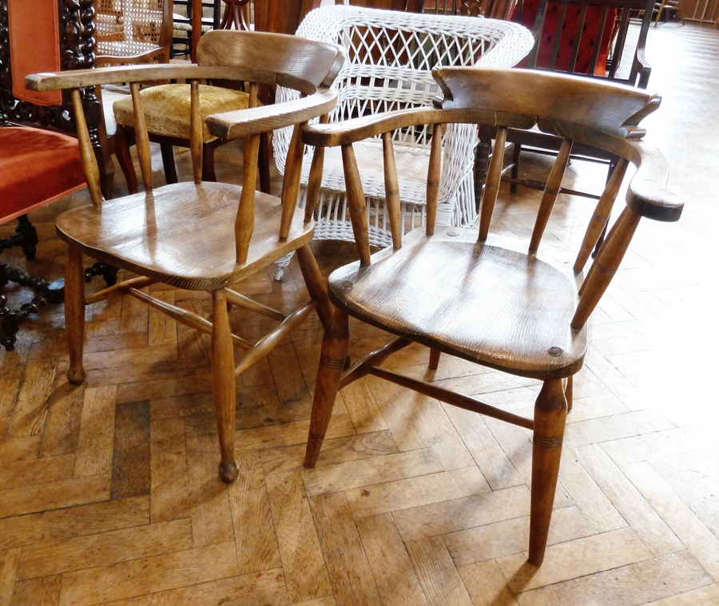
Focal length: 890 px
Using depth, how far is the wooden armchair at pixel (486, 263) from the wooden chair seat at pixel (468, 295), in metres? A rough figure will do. 0.14
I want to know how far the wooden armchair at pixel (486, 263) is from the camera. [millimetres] 1668
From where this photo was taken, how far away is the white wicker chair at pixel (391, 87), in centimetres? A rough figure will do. 249
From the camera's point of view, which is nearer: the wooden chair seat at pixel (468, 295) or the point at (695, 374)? wooden chair seat at pixel (468, 295)
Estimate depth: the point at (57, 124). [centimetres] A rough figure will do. 212
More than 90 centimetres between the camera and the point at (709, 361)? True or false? True
